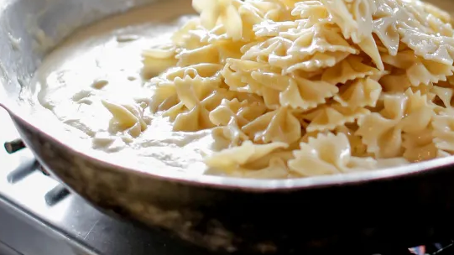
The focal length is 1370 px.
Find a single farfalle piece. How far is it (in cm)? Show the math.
Location: (327, 157)
Opposite edges: (293, 157), (375, 160)
Span in the image = √((375 - 293)² + (160 - 157)²) = 82 px
Actual span ≈ 3.7 cm
Depth = focal length · actual span / span in the image = 1370 · 3.7 / 82 = 61.8 cm
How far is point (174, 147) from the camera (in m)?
0.651
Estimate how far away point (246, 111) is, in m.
0.655
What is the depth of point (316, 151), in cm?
61.1
